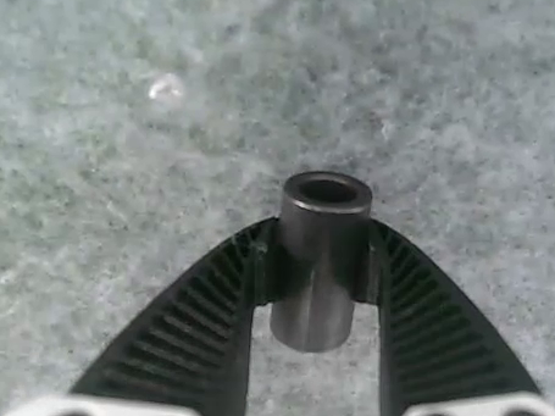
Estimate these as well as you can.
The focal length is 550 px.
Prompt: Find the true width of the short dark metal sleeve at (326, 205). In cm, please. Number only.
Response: 1.7

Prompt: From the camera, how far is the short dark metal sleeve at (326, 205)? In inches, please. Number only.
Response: 4.2

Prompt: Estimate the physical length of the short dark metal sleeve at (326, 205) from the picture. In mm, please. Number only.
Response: 39

